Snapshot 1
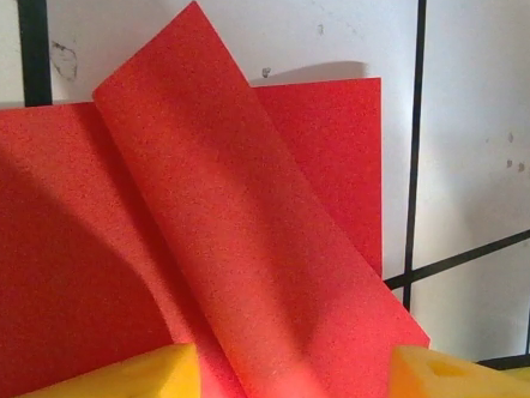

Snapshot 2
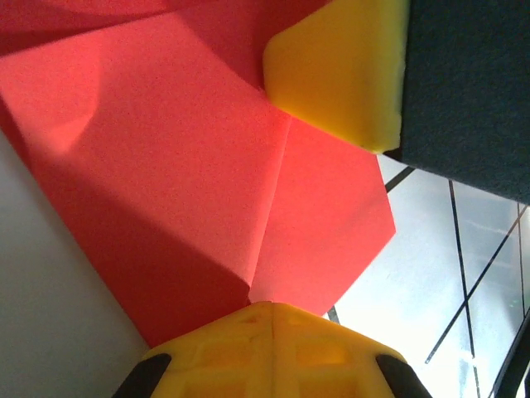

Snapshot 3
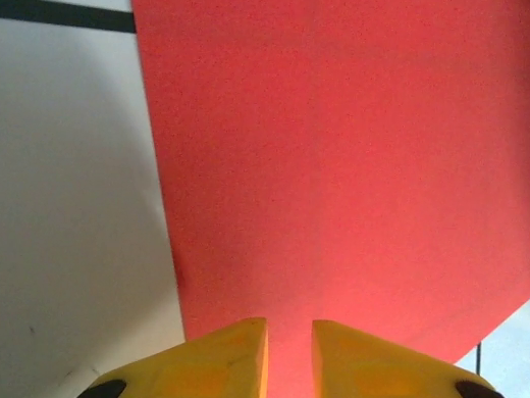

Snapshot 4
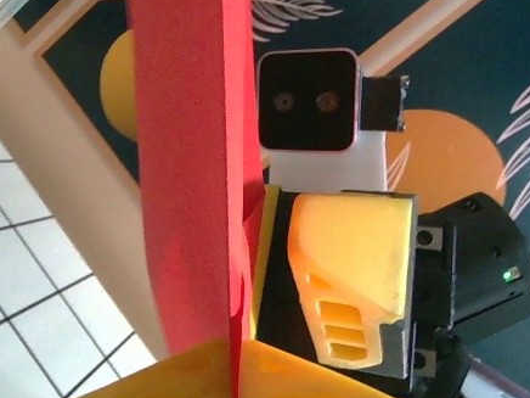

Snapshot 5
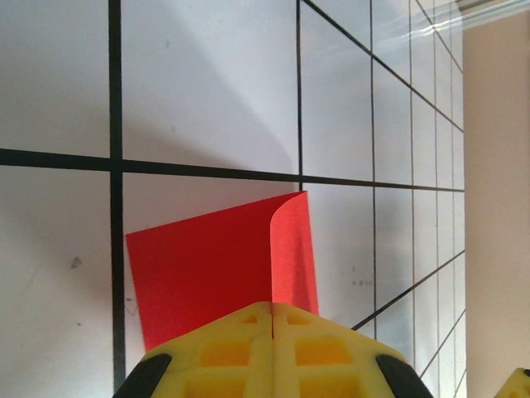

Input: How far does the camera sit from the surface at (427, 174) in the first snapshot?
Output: 14.2 centimeters
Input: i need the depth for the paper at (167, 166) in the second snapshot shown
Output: 7.4 centimeters
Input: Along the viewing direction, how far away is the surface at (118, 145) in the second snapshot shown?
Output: 6.7 centimeters
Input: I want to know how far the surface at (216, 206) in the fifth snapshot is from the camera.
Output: 13.0 centimeters
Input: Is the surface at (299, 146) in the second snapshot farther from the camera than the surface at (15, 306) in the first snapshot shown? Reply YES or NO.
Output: YES
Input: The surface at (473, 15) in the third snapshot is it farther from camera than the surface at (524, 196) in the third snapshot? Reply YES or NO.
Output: NO
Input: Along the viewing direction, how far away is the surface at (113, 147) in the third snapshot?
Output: 7.9 centimeters
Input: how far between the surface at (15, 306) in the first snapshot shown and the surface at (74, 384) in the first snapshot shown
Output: 1.5 centimeters
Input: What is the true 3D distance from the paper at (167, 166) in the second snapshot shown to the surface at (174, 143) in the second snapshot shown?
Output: 0.6 centimeters
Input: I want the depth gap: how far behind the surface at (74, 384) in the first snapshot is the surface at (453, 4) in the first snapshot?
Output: 6.4 centimeters
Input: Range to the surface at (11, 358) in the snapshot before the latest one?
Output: 44.7 centimeters
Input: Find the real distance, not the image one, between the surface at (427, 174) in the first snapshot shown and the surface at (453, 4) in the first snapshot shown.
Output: 5.2 centimeters
